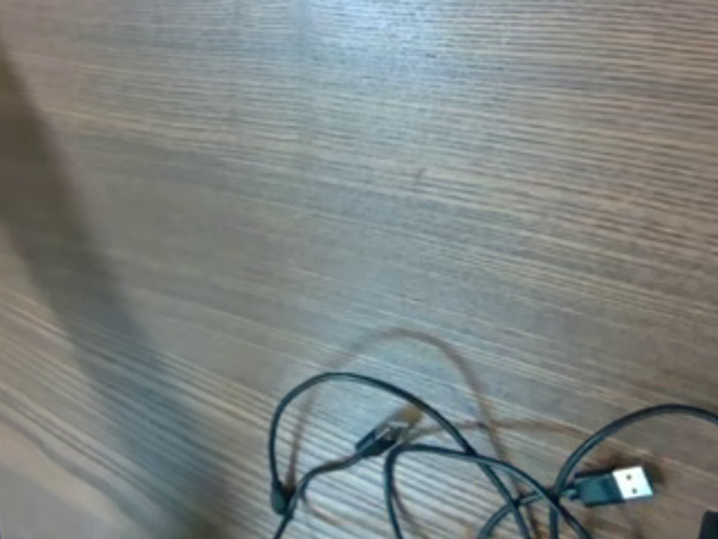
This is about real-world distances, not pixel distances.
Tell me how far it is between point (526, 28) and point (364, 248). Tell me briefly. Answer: I get 117 millimetres.
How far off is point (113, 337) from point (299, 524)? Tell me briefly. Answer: Around 160 millimetres, point to point.
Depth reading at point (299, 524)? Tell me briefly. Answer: Somewhere near 398 millimetres.
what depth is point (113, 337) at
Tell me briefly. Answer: Around 445 millimetres.
